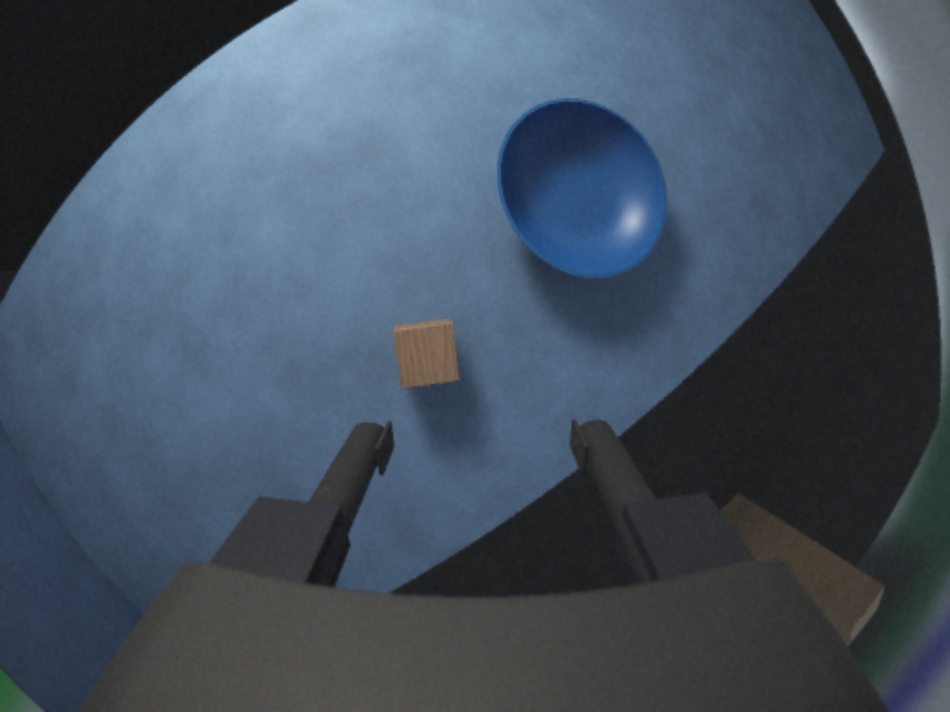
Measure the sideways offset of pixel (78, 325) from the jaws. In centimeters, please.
Left by 38.5 centimeters
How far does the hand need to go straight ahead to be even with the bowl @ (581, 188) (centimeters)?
21.6 centimeters
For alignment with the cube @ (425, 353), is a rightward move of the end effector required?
No
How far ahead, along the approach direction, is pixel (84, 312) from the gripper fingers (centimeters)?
12.1 centimeters
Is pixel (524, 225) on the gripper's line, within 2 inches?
No
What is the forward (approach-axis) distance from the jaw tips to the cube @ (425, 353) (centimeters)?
13.7 centimeters
